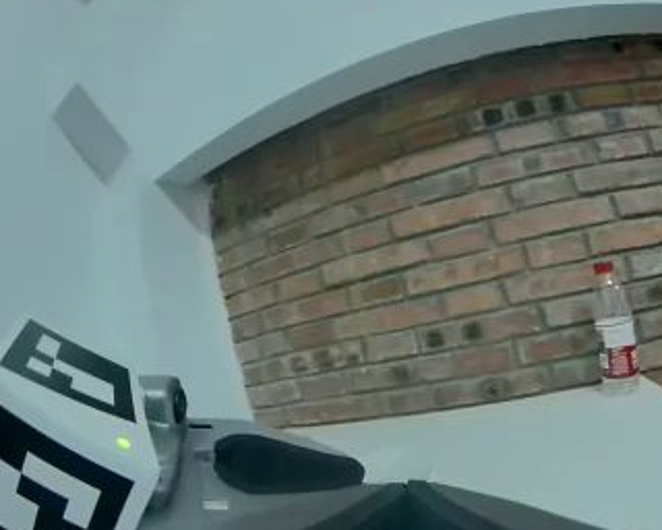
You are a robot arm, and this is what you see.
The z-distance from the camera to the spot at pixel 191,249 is 82.0 cm.
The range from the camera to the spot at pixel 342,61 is 56.2 cm.
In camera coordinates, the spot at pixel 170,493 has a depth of 10.2 cm.
